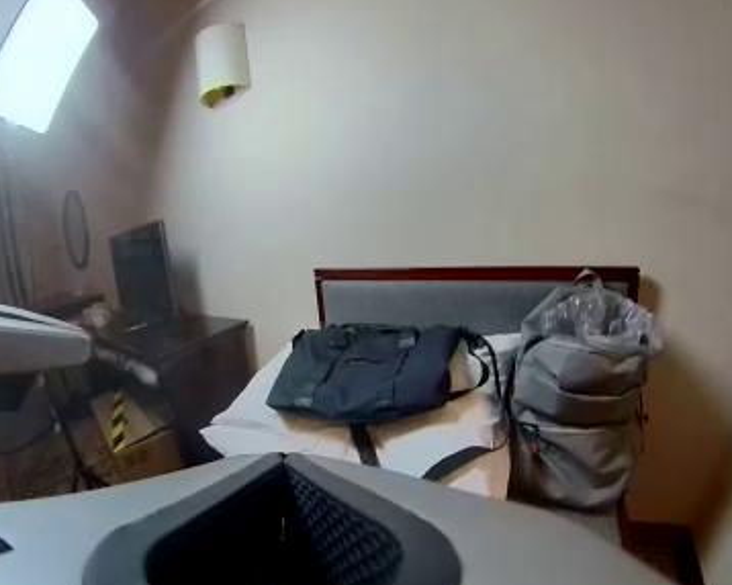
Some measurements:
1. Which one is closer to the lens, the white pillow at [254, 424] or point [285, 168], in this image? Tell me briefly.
That would be the white pillow at [254, 424].
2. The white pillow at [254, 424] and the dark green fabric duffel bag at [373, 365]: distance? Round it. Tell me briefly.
About 36 centimetres apart.
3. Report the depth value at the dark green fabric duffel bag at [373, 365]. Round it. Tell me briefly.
I'd estimate 75 centimetres.
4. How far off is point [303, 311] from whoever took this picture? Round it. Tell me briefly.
Depth: 109 centimetres.
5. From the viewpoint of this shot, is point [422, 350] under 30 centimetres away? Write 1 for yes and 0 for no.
0
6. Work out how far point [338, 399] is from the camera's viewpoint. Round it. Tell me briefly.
The camera is 67 centimetres from point [338, 399].
